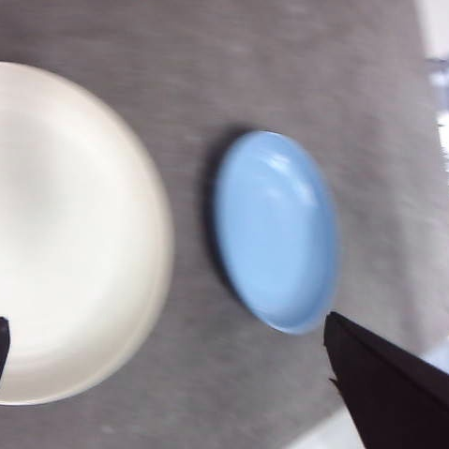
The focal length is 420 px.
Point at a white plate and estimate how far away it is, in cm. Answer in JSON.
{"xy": [4, 225], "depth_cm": 27.0}
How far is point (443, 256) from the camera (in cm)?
81.8
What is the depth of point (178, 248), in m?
0.365
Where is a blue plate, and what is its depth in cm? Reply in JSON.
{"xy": [276, 229], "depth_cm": 45.4}
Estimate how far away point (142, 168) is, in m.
0.339
